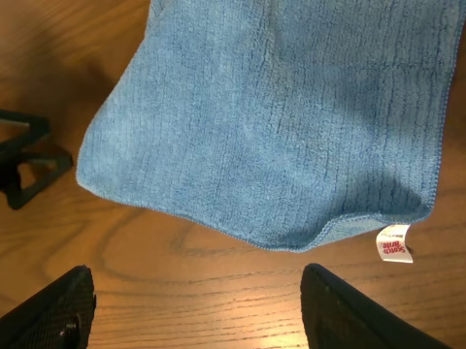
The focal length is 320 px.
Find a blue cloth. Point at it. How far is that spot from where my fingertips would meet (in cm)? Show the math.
Where the fingertips would meet: pixel (192, 288), depth ≈ 9.5 cm
Blue cloth: pixel (264, 135), depth ≈ 25.0 cm
Ahead = object depth − fingertip depth = 25.0 − 9.5 = 15.5 cm
Right of the fingertips ≈ 5.7 cm
Down from the fingertips ≈ -6.5 cm
Total distance = √(ahead² + right² + down²) = √(15.5² + 5.7² + (-6.5)²) = 17.7 cm
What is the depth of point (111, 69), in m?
0.329
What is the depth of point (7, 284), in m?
0.392
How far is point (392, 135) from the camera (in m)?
0.210
